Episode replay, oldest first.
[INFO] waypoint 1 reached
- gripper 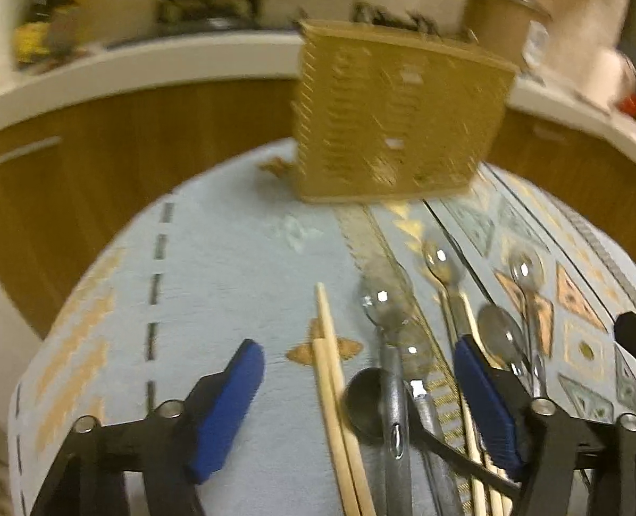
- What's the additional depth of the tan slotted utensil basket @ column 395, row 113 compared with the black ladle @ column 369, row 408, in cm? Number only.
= 8.1
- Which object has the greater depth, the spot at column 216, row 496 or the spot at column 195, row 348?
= spot at column 195, row 348
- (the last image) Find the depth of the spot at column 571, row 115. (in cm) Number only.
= 51.9
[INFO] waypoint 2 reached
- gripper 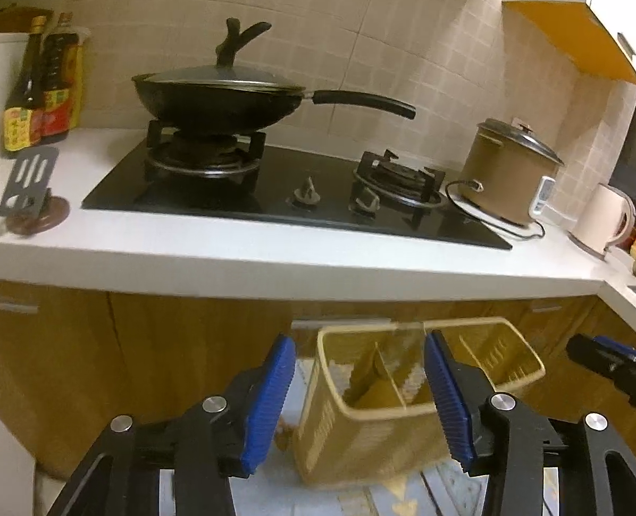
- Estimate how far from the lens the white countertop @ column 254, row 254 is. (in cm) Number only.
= 33.4
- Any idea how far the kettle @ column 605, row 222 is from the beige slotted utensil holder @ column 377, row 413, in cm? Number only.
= 107.6
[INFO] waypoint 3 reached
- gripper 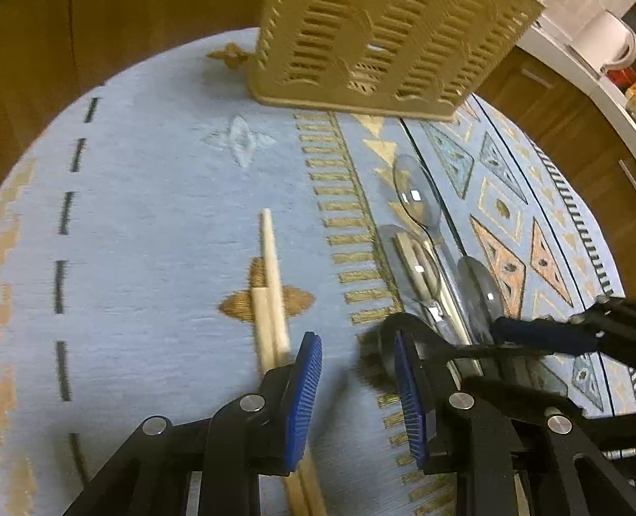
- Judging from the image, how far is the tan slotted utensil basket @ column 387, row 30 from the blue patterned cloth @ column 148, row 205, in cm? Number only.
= 16.9
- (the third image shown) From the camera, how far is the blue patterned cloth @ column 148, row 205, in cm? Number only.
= 15.1
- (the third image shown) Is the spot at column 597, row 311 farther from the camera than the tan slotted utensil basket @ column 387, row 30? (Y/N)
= N
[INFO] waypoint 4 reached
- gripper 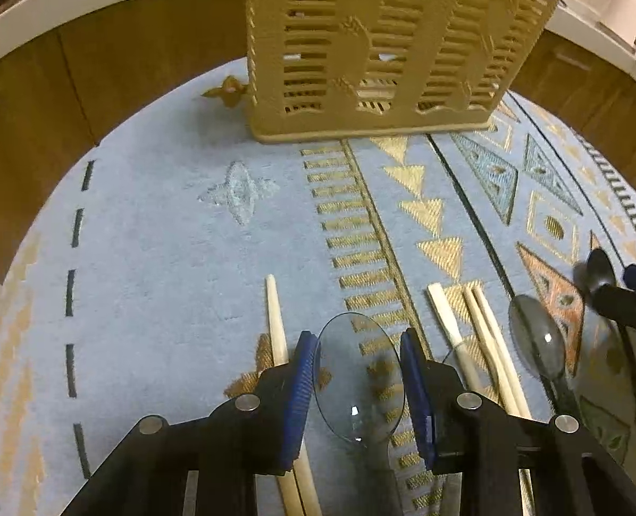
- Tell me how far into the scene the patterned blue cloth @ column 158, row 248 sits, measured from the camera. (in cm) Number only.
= 15.2
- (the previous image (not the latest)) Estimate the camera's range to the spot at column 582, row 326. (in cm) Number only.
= 12.3
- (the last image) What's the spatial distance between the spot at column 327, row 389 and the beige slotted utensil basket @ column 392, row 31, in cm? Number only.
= 17.1
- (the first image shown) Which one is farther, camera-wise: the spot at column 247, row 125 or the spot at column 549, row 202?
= spot at column 247, row 125
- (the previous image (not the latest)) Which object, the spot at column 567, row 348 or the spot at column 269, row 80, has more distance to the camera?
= spot at column 269, row 80
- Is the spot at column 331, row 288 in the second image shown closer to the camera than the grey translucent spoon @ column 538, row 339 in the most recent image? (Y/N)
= N
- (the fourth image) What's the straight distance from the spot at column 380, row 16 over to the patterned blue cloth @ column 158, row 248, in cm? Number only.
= 15.7
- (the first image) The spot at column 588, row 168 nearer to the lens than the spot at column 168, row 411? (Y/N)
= N
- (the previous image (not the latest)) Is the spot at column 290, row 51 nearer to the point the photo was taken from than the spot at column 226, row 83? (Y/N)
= Y
